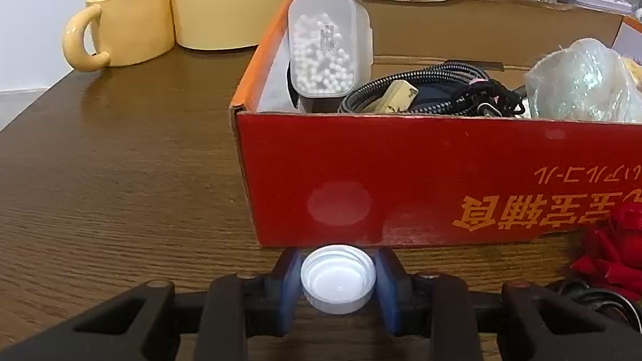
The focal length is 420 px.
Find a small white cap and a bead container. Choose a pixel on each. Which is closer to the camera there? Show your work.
Small white cap: pixel (338, 279), depth ≈ 13.0 cm
Bead container: pixel (326, 46), depth ≈ 24.0 cm
Depths: 13.0 < 24.0
Closer to the camera: small white cap
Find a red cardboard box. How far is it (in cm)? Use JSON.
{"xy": [453, 185], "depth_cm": 16.0}
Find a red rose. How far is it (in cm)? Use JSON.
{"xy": [636, 248], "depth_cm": 13.8}
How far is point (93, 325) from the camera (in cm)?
7.4
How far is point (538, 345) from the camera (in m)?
0.07
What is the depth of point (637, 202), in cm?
15.8
